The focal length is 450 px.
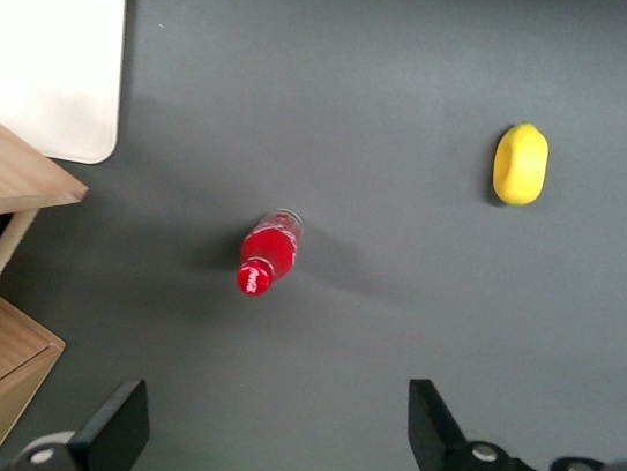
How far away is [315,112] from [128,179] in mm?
241

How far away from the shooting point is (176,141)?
0.522 m

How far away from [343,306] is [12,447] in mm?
536

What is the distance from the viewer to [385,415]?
0.589 metres

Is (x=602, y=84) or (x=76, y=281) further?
(x=76, y=281)

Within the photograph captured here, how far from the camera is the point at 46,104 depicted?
0.519 m

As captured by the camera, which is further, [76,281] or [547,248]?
[76,281]

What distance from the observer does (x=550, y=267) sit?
0.534 m

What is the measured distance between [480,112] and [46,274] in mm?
573

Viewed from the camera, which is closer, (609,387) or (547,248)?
(547,248)

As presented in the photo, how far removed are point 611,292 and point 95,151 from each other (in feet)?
2.109

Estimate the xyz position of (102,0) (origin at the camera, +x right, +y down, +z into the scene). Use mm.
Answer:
(-238, -265, 490)

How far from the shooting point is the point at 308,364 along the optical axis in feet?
1.898

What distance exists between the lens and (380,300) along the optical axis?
21.78 inches

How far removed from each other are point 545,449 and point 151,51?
70.0cm

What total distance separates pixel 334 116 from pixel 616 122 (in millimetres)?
310

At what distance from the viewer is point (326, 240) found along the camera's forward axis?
1.771 ft

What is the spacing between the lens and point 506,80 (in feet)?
1.607

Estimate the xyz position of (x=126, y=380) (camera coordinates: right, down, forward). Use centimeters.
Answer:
(-25.7, 19.9, 59.9)

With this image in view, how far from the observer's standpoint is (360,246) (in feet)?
1.768

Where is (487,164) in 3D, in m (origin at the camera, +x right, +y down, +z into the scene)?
(0.198, -0.081, 0.511)
